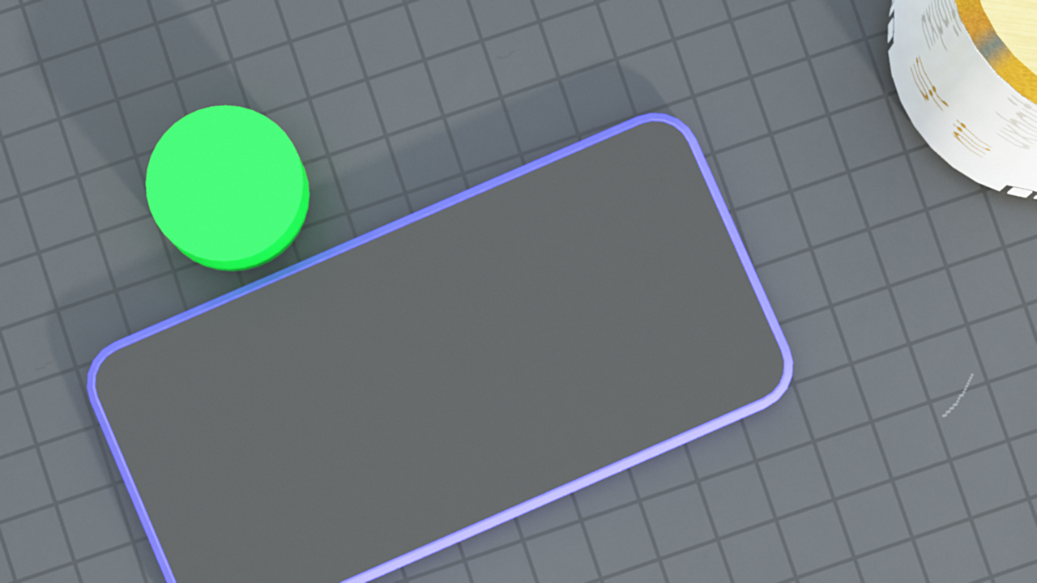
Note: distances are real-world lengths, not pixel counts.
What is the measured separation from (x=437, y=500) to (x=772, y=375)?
0.081m

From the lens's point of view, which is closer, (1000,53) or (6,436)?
(1000,53)

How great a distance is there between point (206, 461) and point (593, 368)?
0.090 meters

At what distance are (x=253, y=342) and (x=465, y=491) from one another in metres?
0.059

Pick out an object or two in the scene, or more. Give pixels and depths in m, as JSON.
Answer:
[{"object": "cylinder", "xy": [228, 188], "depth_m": 0.716}]

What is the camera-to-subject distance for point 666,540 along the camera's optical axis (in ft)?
2.391

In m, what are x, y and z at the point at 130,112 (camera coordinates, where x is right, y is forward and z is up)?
(-0.090, 0.739, 0.041)

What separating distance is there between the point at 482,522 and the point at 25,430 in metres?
0.107

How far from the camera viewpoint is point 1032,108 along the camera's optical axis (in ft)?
2.086

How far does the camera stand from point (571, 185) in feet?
2.390

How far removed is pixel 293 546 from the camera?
28.36 inches

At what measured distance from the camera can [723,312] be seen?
28.57 inches

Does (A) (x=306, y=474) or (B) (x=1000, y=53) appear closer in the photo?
(B) (x=1000, y=53)

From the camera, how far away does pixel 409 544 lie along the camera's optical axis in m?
0.720

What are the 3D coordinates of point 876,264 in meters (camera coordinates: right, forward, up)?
(0.082, 0.735, 0.006)

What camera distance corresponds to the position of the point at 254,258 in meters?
0.720

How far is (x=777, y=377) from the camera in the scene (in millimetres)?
724
